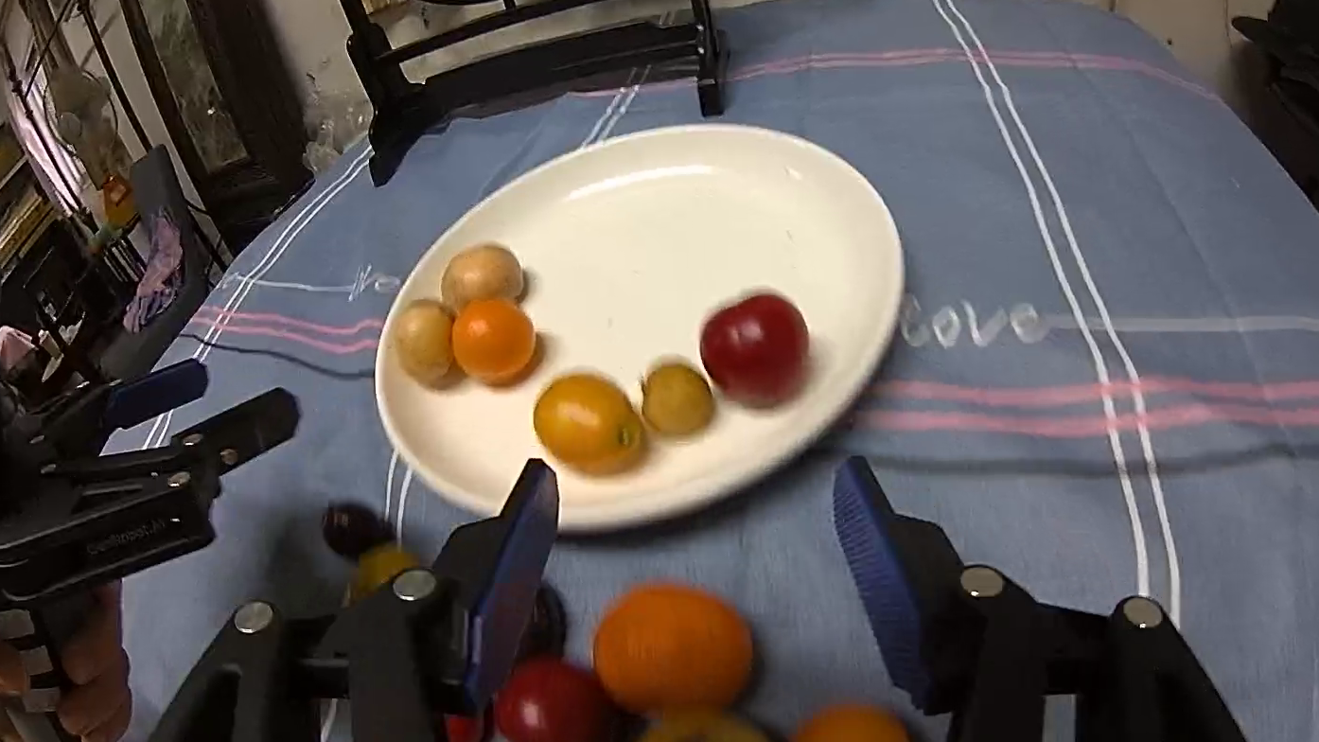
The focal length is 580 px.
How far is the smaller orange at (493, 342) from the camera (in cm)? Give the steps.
True size ~ 4.0 cm
Endpoints: (493, 298), (493, 384)
Apparent size = 384 - 298 = 86 px
Distance from the camera = focal length * true size / apparent size = 580 * 4.0 / 86 = 27.0 cm
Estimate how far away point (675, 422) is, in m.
0.214
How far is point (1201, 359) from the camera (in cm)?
17.9
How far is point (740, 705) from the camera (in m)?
0.153
